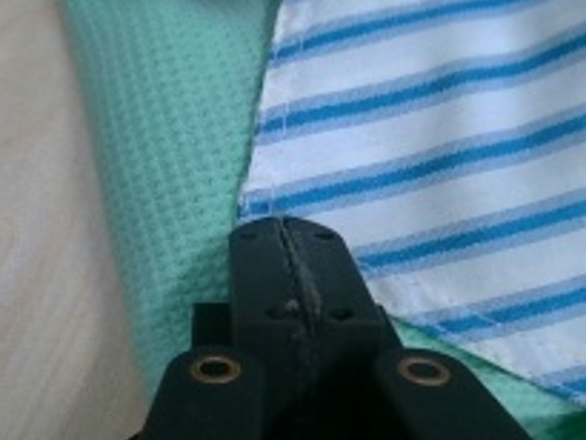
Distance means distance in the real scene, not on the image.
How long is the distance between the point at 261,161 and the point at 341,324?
1.56 inches

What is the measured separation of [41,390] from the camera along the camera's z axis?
10.9 cm

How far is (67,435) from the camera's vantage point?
10.7cm

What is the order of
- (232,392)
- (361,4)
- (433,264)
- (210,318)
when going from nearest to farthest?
(232,392) < (210,318) < (433,264) < (361,4)

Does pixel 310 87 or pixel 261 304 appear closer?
pixel 261 304

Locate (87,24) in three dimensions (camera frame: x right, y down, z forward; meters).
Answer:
(-0.044, -0.042, 0.130)

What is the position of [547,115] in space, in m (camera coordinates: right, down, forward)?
(0.051, -0.021, 0.132)

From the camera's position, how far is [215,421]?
6.1 centimetres

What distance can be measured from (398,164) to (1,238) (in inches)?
3.09

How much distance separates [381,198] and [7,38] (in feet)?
0.294

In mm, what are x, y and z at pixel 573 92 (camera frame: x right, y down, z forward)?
(57, -26, 135)

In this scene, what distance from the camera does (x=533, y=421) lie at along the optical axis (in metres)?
0.103

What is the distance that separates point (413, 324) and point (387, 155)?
0.033m

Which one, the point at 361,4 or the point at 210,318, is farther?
the point at 361,4

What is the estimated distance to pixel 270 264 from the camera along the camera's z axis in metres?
0.090

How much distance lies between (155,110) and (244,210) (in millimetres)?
23

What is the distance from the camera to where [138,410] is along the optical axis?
0.362 ft

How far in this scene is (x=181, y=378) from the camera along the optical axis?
6.7cm

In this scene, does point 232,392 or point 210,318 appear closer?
point 232,392

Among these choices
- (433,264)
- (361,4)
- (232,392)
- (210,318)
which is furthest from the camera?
(361,4)

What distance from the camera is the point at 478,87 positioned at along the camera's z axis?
0.430 feet

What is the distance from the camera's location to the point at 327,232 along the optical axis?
0.100 m

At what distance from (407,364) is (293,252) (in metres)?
0.026
